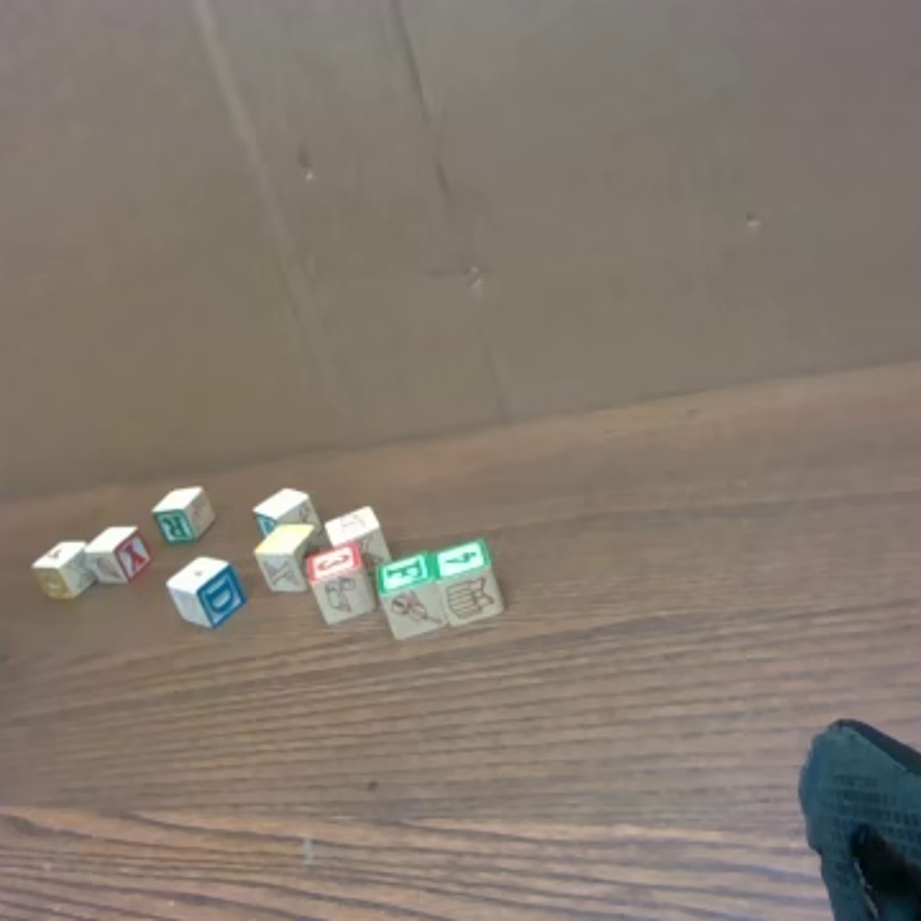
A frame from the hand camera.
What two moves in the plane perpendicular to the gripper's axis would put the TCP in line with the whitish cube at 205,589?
Shift 12.8 centimetres left and 21.1 centimetres down.

